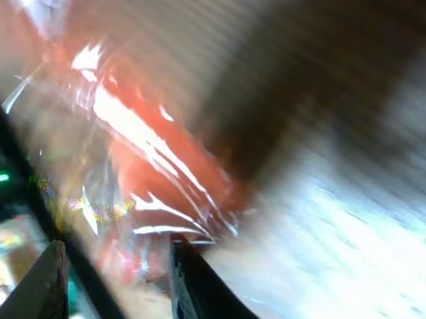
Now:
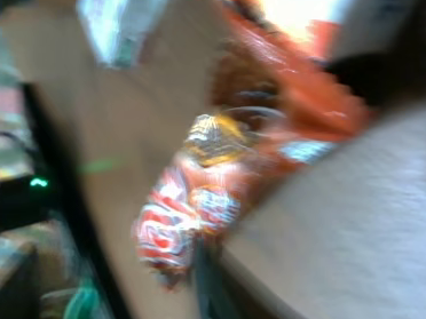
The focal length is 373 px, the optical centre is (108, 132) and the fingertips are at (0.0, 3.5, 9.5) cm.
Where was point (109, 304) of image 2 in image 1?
[93, 300]
